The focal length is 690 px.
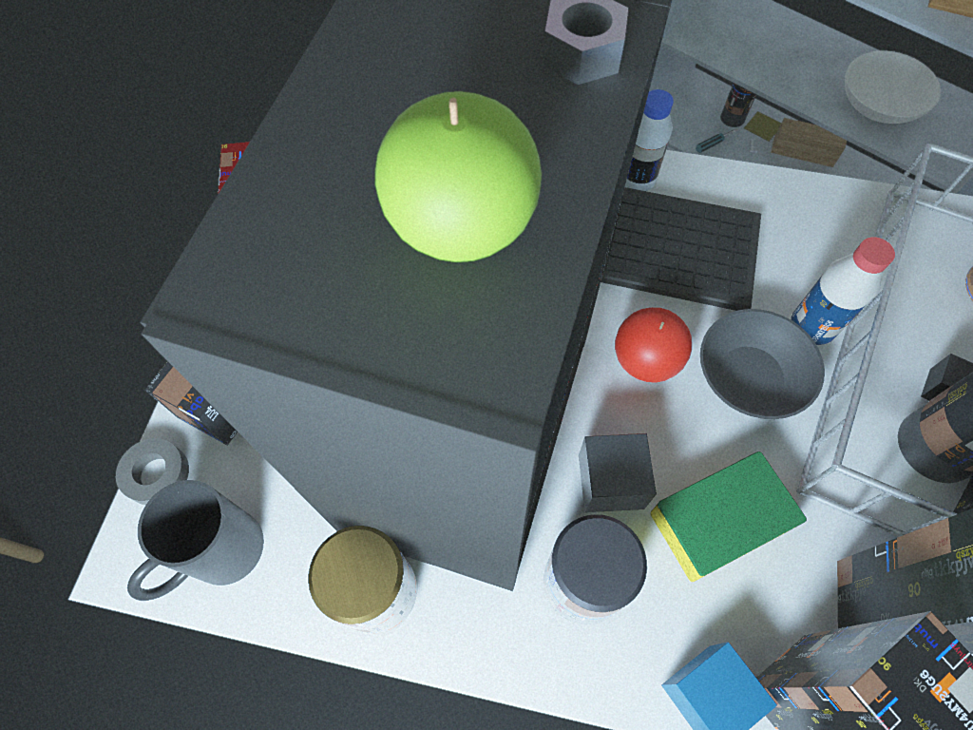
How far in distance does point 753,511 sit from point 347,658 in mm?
383

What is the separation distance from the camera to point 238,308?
0.960 feet

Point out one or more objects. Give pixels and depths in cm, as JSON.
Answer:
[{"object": "bottle", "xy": [651, 141], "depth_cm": 74.5}]

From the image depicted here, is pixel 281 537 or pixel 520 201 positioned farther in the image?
pixel 281 537

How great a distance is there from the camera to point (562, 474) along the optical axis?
67.3 cm

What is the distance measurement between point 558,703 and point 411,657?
0.433ft

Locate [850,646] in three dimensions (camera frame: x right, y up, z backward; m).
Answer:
(0.254, -0.197, -0.480)

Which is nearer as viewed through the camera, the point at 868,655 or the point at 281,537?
the point at 868,655

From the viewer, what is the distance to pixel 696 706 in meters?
0.535

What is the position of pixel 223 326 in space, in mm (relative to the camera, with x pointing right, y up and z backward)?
(-110, 16, -289)

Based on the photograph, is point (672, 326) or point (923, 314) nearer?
point (672, 326)

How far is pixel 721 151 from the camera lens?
164.2 cm

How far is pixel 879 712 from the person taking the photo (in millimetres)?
405

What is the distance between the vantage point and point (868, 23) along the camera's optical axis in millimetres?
2190

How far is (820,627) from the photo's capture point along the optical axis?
610 millimetres

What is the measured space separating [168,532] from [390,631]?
212mm

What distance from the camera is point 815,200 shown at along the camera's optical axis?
2.665ft

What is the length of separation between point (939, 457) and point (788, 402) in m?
0.136
